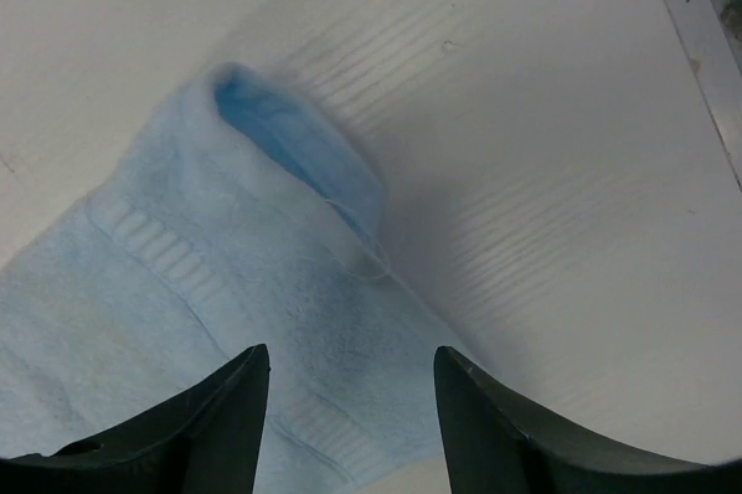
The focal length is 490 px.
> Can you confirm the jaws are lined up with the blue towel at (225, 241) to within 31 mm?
no
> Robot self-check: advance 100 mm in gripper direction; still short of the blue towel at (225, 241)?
no
